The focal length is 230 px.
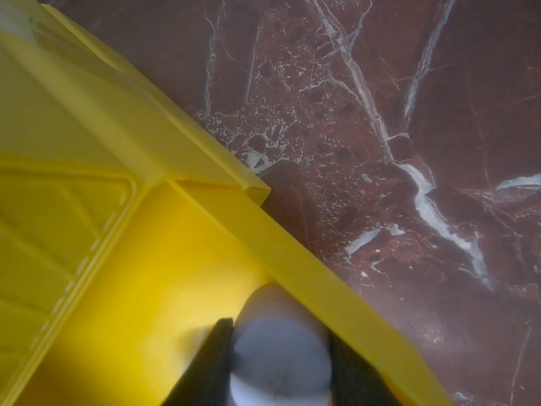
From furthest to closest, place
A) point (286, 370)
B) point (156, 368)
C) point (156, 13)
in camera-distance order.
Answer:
1. point (156, 13)
2. point (156, 368)
3. point (286, 370)

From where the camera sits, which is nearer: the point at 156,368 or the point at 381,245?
the point at 156,368

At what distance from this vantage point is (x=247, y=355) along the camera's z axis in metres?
0.079

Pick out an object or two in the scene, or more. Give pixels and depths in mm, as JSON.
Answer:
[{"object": "held lilac case", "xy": [281, 362], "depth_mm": 77}]

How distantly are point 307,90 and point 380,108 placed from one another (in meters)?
0.064

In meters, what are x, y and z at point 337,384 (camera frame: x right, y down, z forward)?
(0.022, 0.055, 0.074)

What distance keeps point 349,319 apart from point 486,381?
192mm

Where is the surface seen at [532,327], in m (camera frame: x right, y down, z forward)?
(0.198, 0.088, 0.166)

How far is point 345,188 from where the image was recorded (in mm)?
195

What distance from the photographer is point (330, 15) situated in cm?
19.3

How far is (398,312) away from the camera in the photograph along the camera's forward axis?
0.188 meters

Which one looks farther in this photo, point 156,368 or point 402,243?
point 402,243

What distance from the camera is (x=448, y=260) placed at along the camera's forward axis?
0.178 m

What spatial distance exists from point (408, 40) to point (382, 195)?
0.389ft

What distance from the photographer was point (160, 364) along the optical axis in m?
0.146

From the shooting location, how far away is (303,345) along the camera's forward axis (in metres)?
0.077

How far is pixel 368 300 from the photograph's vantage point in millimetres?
193

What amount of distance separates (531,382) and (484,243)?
0.102 metres
